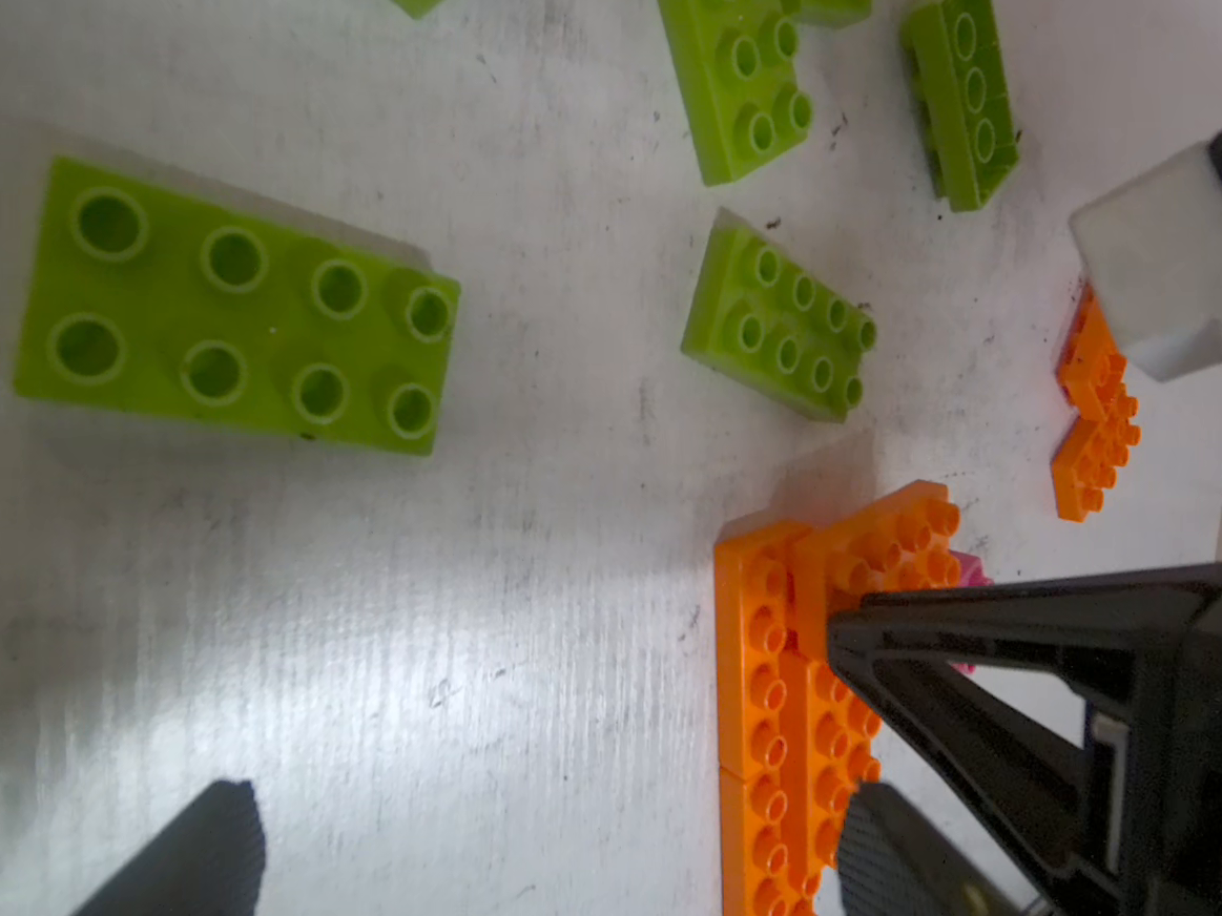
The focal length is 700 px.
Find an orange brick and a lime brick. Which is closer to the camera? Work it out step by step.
Orange brick: at (756, 556), depth ≈ 18.8 cm
Lime brick: at (202, 314), depth ≈ 10.4 cm
Compare the depths: 10.4 < 18.8
Answer: lime brick
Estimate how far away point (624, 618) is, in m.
0.175
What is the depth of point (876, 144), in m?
0.216
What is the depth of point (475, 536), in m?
0.147
